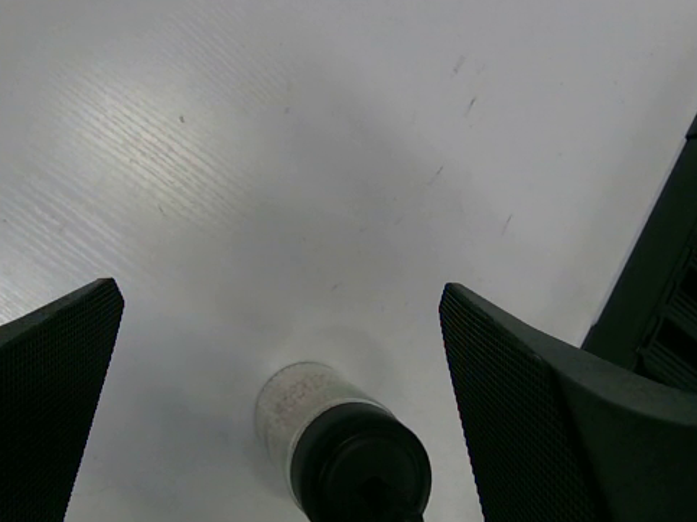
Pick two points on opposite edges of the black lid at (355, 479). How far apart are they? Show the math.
True span: about 6.2 cm
Opposite edges: (292, 479), (429, 479)
Apparent span = 429 - 292 = 137 px
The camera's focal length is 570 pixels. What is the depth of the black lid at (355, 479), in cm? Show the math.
Depth = focal length * true span / apparent span = 570 * 6.2 / 137 = 25.8 cm
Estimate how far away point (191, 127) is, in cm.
33.7
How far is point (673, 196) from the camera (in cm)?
41.1
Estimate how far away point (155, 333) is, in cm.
33.0
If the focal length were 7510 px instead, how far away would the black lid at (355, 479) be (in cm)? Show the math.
Depth = focal length * true span / apparent span = 7510 * 6.2 / 137 = 339.9 cm
